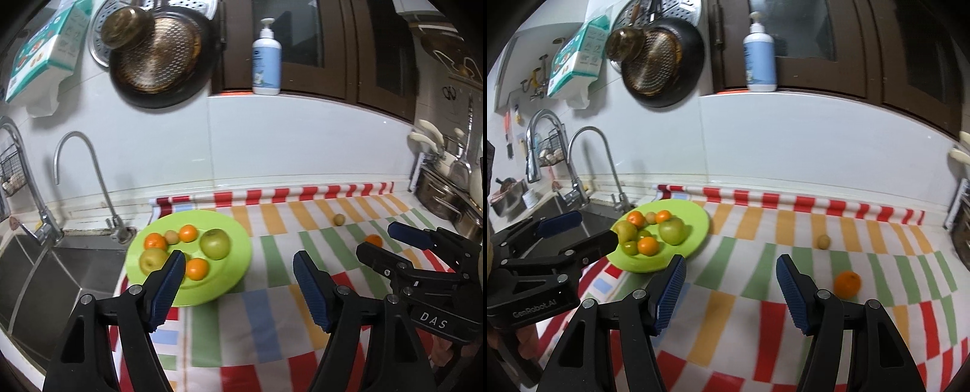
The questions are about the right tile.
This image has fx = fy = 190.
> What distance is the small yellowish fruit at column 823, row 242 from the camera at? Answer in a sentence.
In camera coordinates, the small yellowish fruit at column 823, row 242 has a depth of 29.1 cm.
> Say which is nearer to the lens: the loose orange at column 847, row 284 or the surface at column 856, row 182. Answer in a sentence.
Between the loose orange at column 847, row 284 and the surface at column 856, row 182, the one that comes first in depth is the loose orange at column 847, row 284.
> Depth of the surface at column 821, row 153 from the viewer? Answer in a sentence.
In camera coordinates, the surface at column 821, row 153 has a depth of 33.9 cm.
